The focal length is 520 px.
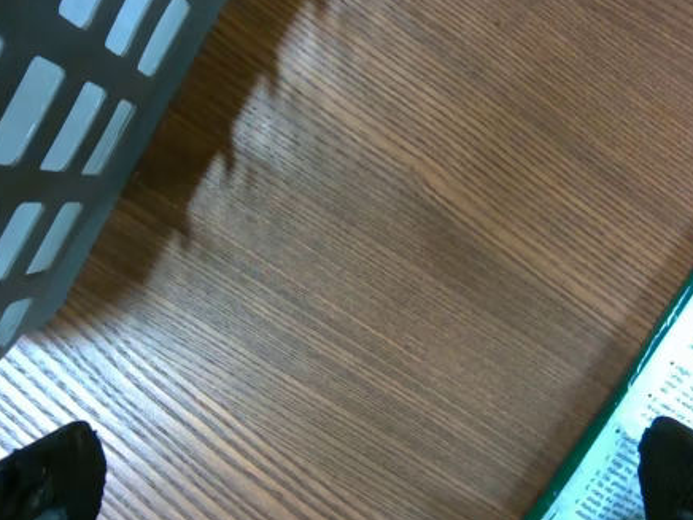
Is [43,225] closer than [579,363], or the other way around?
[43,225]

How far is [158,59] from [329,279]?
0.10 meters

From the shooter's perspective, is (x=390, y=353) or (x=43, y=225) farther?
(x=390, y=353)

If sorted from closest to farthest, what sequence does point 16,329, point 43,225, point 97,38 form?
point 97,38, point 43,225, point 16,329

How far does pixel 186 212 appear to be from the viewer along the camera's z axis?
21.6 cm

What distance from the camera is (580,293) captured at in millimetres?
202

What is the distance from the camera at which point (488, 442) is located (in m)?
0.21

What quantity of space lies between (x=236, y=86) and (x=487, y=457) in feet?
0.60

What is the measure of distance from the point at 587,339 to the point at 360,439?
10.2 cm

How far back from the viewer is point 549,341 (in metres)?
0.20

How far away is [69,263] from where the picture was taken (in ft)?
0.69

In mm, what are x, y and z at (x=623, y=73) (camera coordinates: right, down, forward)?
(110, -73, 198)

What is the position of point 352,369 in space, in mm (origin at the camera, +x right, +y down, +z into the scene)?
(3, 45, 212)

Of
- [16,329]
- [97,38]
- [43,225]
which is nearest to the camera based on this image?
[97,38]

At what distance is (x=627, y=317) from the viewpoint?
201 mm

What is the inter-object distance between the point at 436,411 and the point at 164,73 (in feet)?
0.56

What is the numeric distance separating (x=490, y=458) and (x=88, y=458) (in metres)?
0.17

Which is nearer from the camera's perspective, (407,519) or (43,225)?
(43,225)

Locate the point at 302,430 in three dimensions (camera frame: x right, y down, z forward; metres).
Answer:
(-0.018, 0.071, 0.216)

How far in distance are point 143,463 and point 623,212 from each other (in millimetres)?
225

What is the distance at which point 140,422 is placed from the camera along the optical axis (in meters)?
0.22

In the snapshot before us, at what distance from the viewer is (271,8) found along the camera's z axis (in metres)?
0.21

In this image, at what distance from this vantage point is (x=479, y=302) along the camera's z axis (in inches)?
8.13
